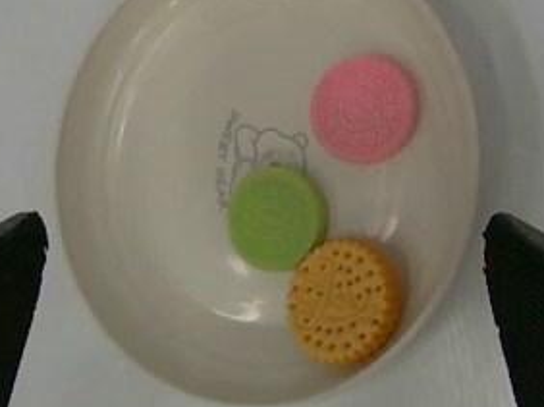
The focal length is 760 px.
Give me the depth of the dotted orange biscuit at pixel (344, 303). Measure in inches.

11.2 inches from the camera.

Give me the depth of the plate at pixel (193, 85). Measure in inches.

13.6 inches from the camera.

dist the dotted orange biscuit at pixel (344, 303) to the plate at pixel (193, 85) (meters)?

~0.122 meters

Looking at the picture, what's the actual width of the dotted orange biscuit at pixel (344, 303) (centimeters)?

Around 4.4 centimeters across.

